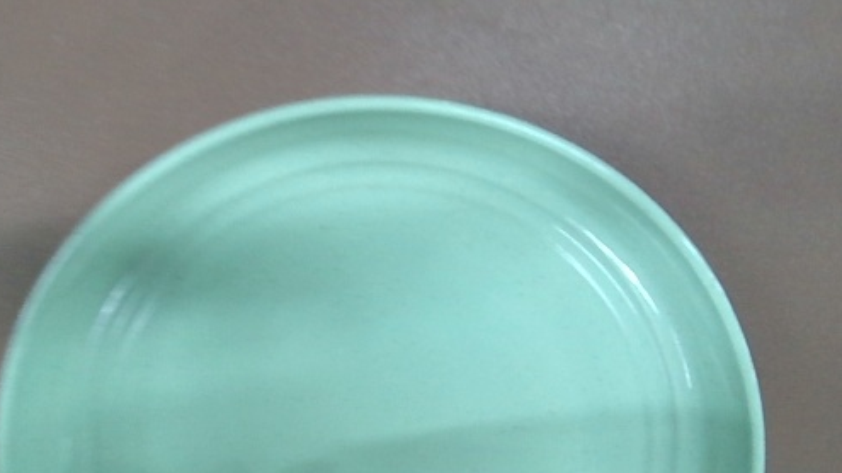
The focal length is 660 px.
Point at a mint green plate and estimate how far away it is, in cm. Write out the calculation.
Pixel: (349, 307)
Opposite edges: (6, 363), (751, 370)
Size in pixels = sqrt((751 - 6)^2 + (370 - 363)^2) = 745 px
Physical size: about 18.9 cm
Distance = focal length * physical size / size in pixels = 660 * 18.9 / 745 = 16.7 cm
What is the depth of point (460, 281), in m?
0.176
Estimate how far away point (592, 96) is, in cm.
16.9
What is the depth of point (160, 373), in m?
0.182
